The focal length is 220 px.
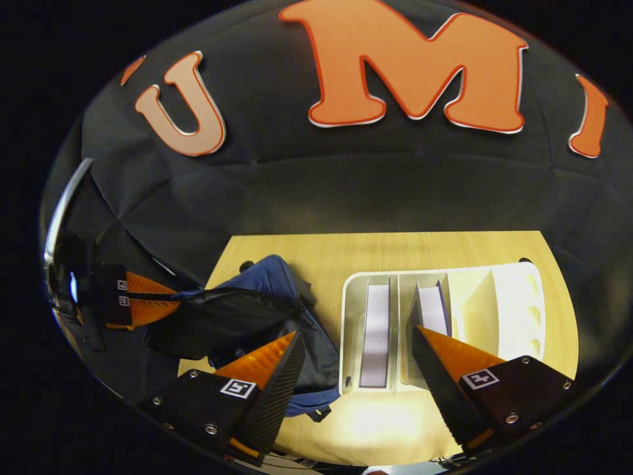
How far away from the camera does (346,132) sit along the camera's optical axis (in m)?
0.336

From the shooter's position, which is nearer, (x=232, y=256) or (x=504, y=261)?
(x=504, y=261)

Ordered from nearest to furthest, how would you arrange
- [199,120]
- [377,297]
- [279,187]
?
[377,297] < [199,120] < [279,187]

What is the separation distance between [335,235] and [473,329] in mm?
459

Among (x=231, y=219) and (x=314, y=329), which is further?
(x=231, y=219)

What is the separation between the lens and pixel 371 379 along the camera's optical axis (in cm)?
17.4

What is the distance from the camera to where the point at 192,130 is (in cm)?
35.0

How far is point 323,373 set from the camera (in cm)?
34.2

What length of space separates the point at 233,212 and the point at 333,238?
12.52 inches

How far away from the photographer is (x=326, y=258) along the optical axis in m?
0.573

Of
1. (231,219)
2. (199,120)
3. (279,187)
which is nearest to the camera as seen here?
(199,120)

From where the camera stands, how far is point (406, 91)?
0.227 metres

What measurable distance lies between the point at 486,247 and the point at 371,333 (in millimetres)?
491

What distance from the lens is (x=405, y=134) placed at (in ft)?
1.017

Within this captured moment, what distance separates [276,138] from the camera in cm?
37.2

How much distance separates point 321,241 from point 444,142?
0.440m

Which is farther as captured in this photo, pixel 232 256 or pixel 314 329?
pixel 232 256

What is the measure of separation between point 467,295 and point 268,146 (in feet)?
1.729

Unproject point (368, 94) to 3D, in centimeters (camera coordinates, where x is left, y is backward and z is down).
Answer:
(-7.0, -25.4, -25.6)

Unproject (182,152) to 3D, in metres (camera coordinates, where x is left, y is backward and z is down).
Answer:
(0.337, -0.399, -0.233)

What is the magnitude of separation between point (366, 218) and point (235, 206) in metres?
0.377

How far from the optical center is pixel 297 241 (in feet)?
2.102

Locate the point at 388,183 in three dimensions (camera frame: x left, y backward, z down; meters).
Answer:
(-0.150, -0.421, -0.134)
